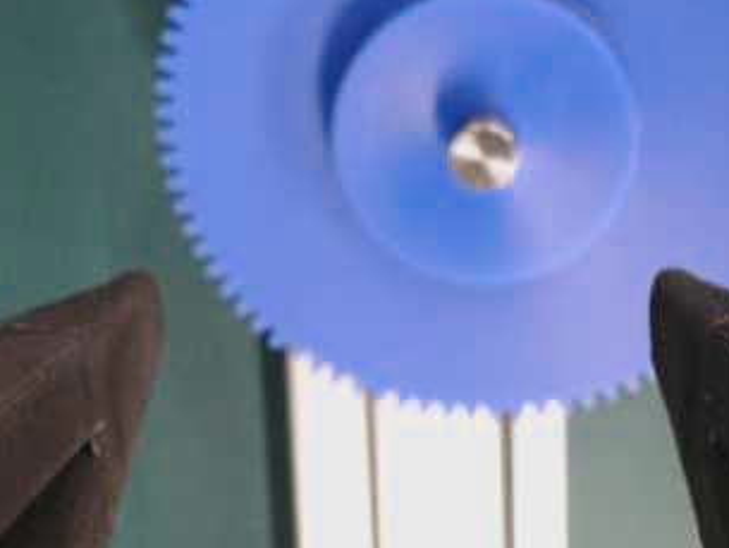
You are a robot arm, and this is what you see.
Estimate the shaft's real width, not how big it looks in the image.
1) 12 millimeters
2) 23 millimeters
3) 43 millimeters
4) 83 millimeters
1
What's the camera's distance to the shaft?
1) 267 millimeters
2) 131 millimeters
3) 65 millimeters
1
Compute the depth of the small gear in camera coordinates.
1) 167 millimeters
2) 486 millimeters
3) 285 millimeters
3
